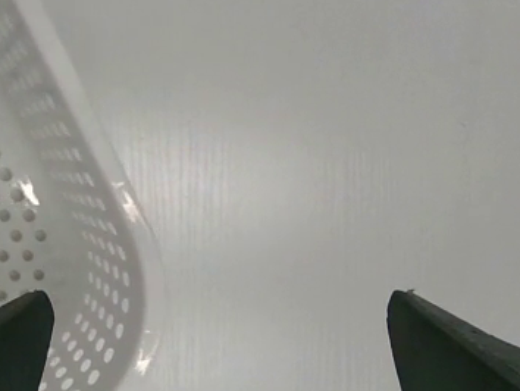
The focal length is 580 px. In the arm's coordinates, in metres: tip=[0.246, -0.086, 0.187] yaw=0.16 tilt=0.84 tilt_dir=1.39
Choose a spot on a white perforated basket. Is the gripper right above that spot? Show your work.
White perforated basket: pixel (96, 256)
Going straight down, the gripper lands at: (140, 256)
Offset right in the image ≈ -0.010 m
Offset up in the image ≈ -0.006 m
Image right, in the arm's axes = (cos(yaw), sin(yaw)) = (cos(0.16), sin(0.16)) = (0.987, 0.159)
Image up, in the arm's axes = (-sin(yaw), cos(yaw)) = (-0.159, 0.987)
Move = offset right · image right + offset up · image up = -0.010 · (0.987, 0.159) + (-0.006) · (-0.159, 0.987) = (-0.009, -0.008) m
Goal = tip + move = (0.246, -0.086) + (-0.009, -0.008) = (0.237, -0.094) m
Length of the move = √((-0.009)² + (-0.008)²) = 0.012 m
Lined up (within 0.02 m)? 0.012 < 0.02, so yes
